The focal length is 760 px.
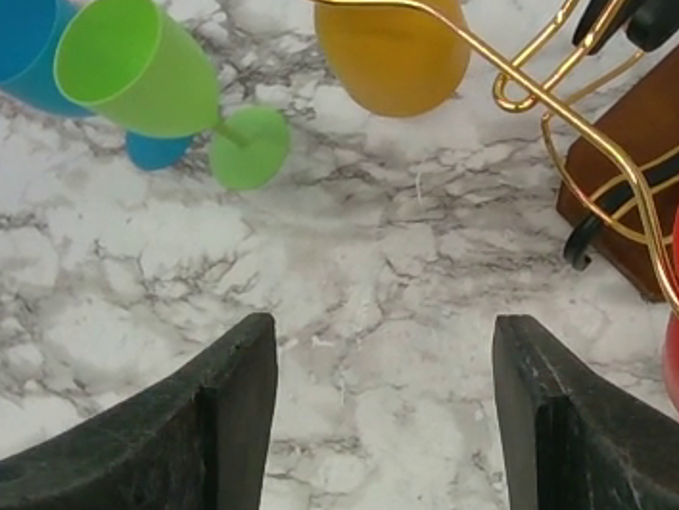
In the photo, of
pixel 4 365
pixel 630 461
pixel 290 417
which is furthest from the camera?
pixel 4 365

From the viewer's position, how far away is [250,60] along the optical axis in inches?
25.90

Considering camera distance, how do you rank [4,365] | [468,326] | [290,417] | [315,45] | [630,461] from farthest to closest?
1. [4,365]
2. [315,45]
3. [290,417]
4. [468,326]
5. [630,461]

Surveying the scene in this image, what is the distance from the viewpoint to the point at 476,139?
54.3 cm

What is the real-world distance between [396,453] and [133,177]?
1.120 feet

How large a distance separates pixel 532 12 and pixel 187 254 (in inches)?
13.07

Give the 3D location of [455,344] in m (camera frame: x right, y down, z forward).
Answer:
(0.079, 0.060, 0.509)

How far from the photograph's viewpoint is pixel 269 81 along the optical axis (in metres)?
0.642

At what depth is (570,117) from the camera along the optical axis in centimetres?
23.4

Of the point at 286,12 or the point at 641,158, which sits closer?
the point at 641,158

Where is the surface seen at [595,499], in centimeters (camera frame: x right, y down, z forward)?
(2.5, 2.4, 7.2)

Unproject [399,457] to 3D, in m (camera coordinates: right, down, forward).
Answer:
(0.041, 0.135, 0.505)

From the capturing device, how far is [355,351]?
540 mm

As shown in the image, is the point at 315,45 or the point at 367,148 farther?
the point at 315,45

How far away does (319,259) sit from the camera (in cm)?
57.3

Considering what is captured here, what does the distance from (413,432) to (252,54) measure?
0.352m

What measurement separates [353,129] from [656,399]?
299 mm

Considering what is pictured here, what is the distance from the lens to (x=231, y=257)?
60.9 centimetres

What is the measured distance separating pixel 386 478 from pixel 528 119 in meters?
0.267

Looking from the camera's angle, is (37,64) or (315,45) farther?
(315,45)

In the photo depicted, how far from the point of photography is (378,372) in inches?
20.79

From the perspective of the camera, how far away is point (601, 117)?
0.494 meters

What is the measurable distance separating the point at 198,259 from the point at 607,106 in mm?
337
